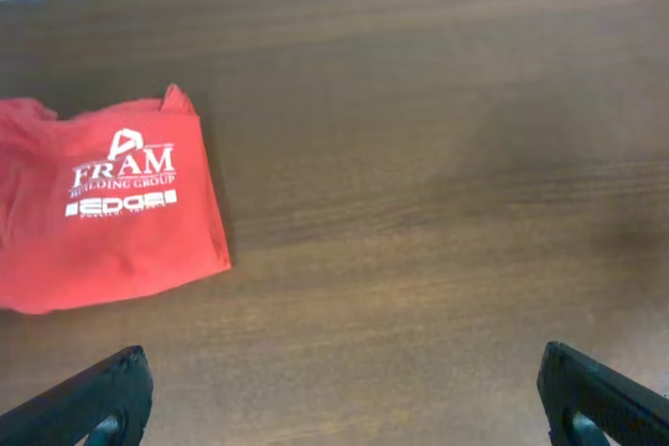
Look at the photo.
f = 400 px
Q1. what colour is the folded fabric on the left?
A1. the folded fabric is bright red.

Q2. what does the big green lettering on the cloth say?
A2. it says fram, but the lettering is white, not green.

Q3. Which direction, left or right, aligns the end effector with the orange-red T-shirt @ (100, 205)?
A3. Left

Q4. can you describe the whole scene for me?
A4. a folded piece of red fabric with a printed logo lies on the left side of a brown wooden surface. the rest of the surface is mostly bare. two dark gripper fingers poke in from the bottom corners.

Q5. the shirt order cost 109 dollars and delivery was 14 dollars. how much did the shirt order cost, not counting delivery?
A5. 109 dollars

